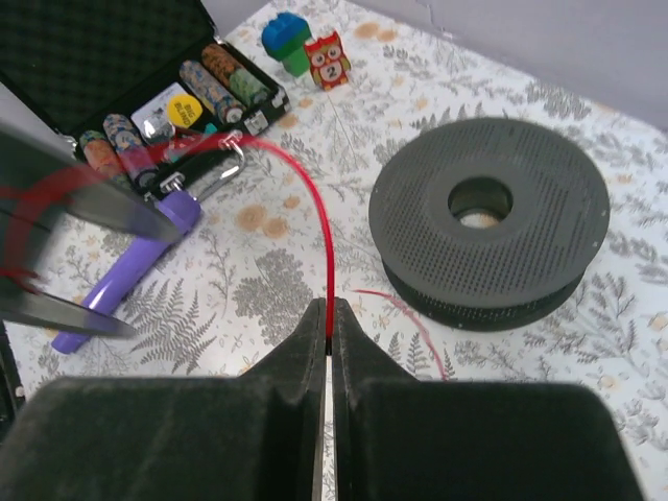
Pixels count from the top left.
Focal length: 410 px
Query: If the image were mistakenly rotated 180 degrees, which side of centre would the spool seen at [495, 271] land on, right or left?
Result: Left.
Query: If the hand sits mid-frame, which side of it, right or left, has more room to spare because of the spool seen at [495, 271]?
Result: Left.
